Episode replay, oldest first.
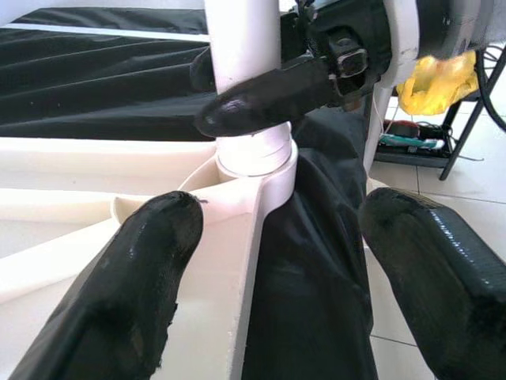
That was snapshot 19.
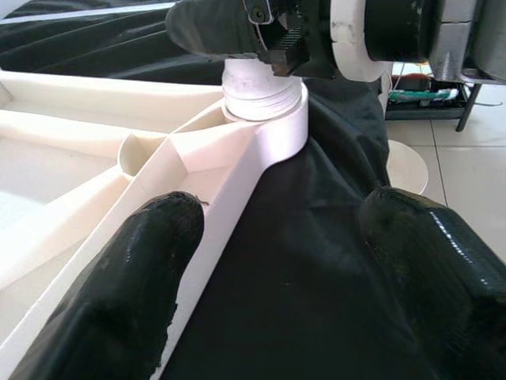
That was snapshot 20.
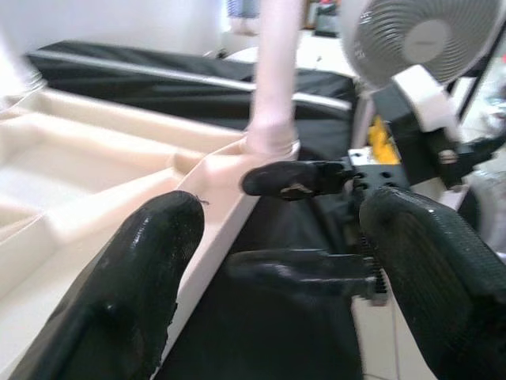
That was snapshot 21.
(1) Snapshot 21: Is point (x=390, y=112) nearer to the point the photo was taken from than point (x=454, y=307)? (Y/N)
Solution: N
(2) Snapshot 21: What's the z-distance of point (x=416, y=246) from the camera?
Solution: 7.3 cm
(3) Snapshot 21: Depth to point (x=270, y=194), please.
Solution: 22.8 cm
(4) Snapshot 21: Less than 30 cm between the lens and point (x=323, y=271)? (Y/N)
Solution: Y
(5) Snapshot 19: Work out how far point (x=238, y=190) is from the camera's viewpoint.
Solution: 21.8 cm
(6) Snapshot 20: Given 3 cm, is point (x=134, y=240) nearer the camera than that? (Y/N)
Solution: N
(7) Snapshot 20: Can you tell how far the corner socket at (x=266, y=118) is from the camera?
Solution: 19.6 cm
